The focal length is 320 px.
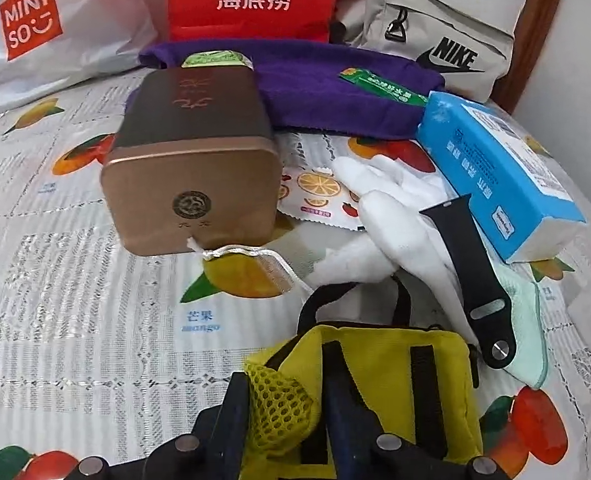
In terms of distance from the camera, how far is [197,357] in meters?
0.126

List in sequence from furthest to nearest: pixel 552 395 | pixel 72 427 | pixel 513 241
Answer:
pixel 513 241 > pixel 552 395 > pixel 72 427

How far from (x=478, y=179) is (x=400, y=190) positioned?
9.2cm

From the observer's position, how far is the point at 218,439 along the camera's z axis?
0.232ft

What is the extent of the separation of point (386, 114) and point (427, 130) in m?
0.044

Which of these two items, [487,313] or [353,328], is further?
[487,313]

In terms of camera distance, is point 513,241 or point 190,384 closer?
point 190,384

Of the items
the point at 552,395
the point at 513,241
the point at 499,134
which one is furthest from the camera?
the point at 499,134

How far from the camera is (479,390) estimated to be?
0.439ft

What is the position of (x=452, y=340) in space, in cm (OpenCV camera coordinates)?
(6.3, 3.7, 11.2)

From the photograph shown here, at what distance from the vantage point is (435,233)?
154 mm

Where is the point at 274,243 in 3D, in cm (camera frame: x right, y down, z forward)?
(-1.1, 0.2, 17.5)

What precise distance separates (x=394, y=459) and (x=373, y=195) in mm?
111

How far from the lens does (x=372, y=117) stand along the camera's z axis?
0.260 metres

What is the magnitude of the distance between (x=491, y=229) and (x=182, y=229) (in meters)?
0.212

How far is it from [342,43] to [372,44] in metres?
0.063

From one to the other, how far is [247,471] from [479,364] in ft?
0.432

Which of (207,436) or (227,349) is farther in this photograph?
(227,349)

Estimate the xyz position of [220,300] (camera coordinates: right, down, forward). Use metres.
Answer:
(-0.035, 0.028, 0.147)

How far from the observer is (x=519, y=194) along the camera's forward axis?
18.1 cm

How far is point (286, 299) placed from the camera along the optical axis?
15.3cm

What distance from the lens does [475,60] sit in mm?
429

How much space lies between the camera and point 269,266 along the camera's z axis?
165 mm
